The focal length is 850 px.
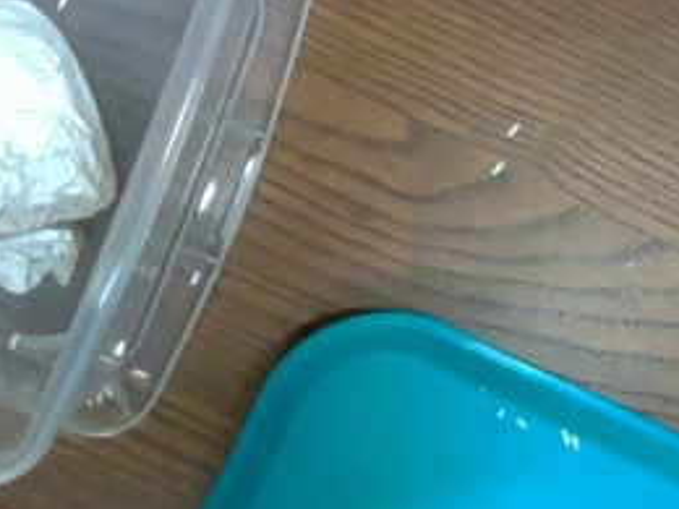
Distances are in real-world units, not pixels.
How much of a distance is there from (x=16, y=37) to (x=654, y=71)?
215 millimetres

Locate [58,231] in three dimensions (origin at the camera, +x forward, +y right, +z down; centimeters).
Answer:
(27.8, -8.9, -0.7)

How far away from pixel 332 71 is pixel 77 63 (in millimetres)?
86

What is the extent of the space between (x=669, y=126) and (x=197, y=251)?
176 millimetres

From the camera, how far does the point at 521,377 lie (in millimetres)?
293

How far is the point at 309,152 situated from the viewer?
307 mm

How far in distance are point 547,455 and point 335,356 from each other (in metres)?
0.084

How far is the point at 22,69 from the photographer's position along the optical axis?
10.60 inches

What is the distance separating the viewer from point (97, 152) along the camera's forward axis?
277mm

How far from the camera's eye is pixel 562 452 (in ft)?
0.974

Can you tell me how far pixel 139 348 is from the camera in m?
0.302

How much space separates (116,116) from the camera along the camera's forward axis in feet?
0.989

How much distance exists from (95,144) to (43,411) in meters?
0.103

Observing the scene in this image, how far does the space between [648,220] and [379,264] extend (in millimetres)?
99

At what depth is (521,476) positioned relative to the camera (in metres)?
0.297

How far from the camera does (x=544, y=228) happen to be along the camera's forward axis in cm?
30.4

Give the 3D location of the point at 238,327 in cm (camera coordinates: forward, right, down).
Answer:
(30.4, -3.5, 2.6)

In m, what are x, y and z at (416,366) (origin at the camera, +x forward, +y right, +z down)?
(0.300, 0.028, 0.040)
